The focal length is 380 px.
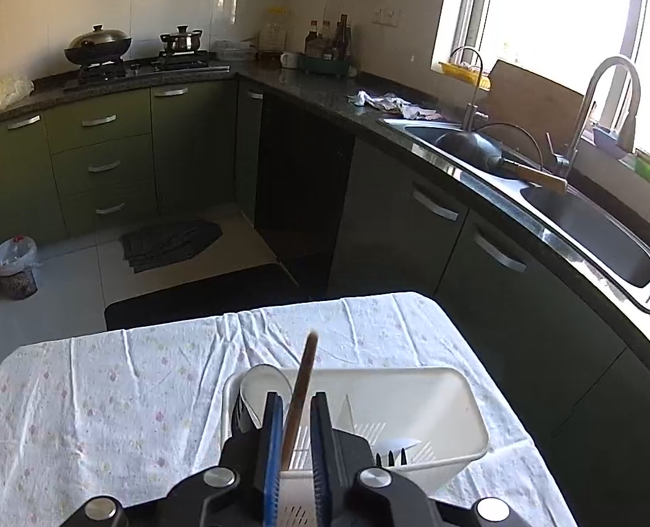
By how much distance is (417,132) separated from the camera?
1007mm

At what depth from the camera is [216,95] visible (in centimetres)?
155.6

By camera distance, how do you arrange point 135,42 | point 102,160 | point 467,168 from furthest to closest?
point 135,42 > point 102,160 > point 467,168

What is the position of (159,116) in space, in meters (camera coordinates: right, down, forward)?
(-0.704, -0.670, 1.467)

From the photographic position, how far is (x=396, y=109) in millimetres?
1108

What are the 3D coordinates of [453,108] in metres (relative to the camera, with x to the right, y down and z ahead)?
(0.499, -0.609, 1.323)

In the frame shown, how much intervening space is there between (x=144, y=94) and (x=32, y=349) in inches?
54.32

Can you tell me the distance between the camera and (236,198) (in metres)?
1.940

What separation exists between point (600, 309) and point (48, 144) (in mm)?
1852

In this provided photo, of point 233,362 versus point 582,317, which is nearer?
point 233,362

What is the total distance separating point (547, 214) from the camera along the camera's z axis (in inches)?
35.47

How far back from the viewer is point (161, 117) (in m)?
1.475

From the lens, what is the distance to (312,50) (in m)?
1.632

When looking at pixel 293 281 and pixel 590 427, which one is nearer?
pixel 590 427

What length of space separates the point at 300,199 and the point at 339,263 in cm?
29.6

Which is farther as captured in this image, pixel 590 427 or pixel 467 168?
pixel 467 168

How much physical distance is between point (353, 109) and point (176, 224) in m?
1.172

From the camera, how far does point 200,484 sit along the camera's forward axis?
68 mm

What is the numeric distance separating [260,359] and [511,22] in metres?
1.499

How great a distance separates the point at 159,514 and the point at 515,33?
161.2cm

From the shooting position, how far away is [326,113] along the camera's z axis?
1059 mm

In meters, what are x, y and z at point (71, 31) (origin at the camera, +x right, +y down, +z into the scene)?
(-1.247, -1.271, 1.351)

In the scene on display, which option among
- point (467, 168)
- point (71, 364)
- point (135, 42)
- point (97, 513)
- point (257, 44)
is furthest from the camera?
point (257, 44)
